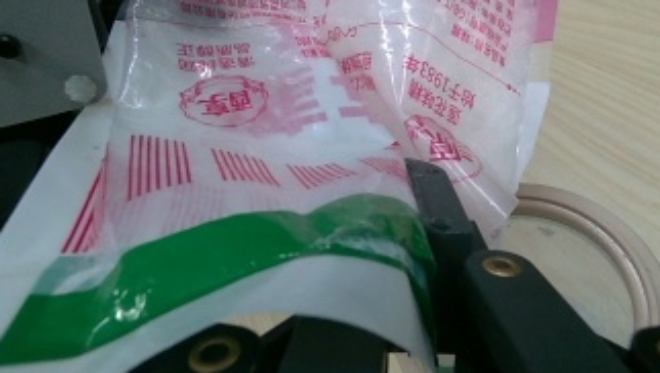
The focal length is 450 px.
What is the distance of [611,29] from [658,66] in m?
0.046

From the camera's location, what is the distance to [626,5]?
0.966 feet

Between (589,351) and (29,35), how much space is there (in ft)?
0.362

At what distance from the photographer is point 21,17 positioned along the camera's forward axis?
0.289 feet

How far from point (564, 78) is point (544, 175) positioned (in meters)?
0.079

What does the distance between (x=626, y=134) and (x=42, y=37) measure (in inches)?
10.59

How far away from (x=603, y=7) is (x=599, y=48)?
4.5 cm

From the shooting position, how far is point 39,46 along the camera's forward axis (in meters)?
0.092

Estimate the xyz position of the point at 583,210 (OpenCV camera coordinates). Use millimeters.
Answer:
(77, 7, 131)

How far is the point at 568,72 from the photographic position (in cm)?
27.9

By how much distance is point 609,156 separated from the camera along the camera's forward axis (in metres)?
0.235

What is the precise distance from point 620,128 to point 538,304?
0.762 ft

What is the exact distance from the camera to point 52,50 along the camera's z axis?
94 mm

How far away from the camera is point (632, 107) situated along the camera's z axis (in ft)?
0.810

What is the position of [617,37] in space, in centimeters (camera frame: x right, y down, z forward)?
(19.3, -10.0, 28.0)

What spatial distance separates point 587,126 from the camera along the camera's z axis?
0.823 feet

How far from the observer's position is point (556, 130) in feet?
0.845

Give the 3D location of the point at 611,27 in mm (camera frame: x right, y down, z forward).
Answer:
(194, -109, 288)
